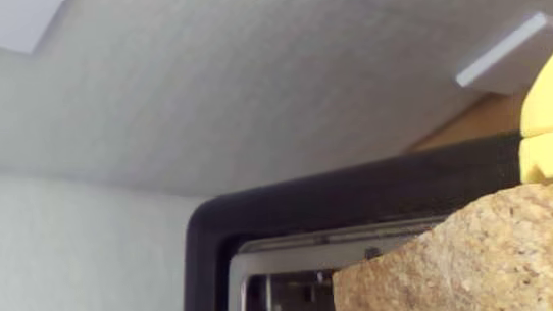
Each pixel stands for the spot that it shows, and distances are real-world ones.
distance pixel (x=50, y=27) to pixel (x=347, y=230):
230 mm
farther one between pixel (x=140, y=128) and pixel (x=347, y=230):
Pixel (x=140, y=128)
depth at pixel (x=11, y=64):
508 mm
